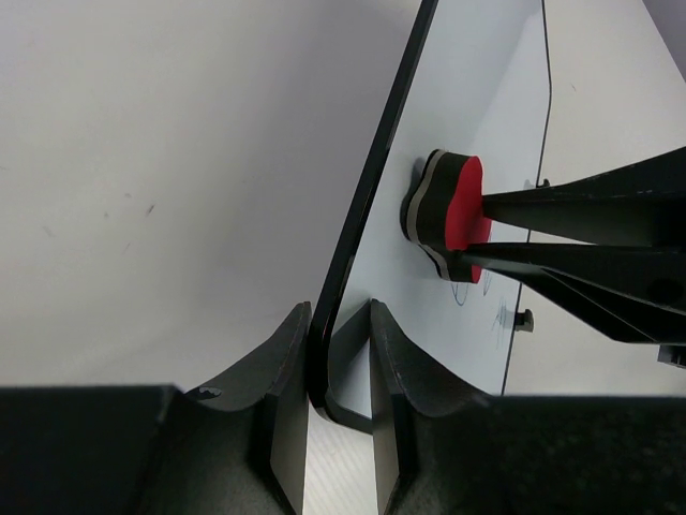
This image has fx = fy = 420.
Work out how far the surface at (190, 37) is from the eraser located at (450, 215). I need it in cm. Close to 29.7 centimetres.
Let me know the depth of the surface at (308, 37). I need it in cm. It's about 37.9 centimetres away.
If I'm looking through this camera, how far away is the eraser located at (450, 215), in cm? I'd estimate 15.6 centimetres.
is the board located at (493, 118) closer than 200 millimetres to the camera No
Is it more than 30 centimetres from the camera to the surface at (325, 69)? Yes
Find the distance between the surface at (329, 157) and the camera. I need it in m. Around 0.363 metres.
